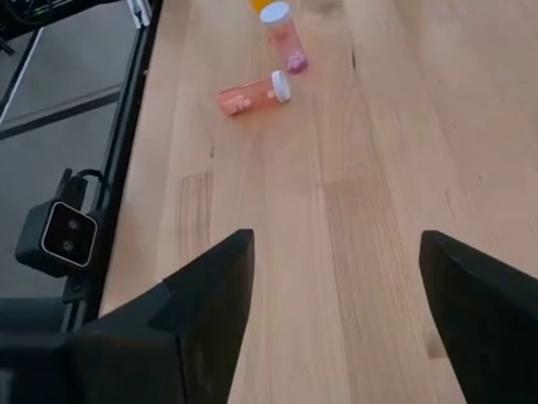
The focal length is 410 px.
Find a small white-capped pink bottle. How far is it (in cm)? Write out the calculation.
Location: (276, 13)
Edges: (271, 4), (302, 69)
Span in pixels = sqrt((302 - 271)**2 + (69 - 4)**2) = 72 px
True span ~ 6.4 cm
Distance from the camera = focal length * true span / span in pixels = 410 * 6.4 / 72 = 36.4 cm
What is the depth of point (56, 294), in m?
0.329
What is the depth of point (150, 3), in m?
0.545
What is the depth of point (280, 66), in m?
0.399
